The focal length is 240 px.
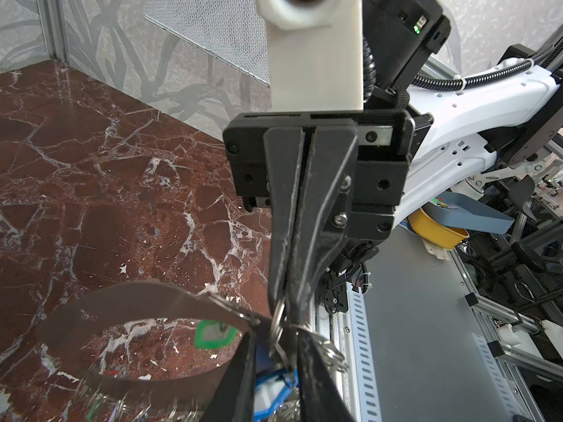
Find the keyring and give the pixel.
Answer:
(145, 292)

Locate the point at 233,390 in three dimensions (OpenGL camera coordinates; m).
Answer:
(-0.013, -0.046, -0.065)

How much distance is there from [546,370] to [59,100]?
1.292 metres

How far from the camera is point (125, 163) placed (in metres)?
0.460

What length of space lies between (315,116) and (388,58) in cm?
8.5

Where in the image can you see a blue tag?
(273,387)

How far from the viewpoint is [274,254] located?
0.086 m

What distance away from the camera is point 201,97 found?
0.647 metres

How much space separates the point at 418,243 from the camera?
0.760 metres

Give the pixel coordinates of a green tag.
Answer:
[214, 334]

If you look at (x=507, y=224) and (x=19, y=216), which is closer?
(x=19, y=216)

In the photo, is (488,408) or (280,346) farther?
(488,408)

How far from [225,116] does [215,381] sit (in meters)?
0.601

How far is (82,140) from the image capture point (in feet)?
1.470

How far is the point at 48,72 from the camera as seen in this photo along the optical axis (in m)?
0.519

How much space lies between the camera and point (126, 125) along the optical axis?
525 millimetres

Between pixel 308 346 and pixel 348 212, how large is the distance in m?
0.069

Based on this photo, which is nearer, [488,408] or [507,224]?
[488,408]

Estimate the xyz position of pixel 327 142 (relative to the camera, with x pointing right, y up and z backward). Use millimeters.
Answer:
(21, 29, -109)

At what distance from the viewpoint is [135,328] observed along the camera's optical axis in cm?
30.6
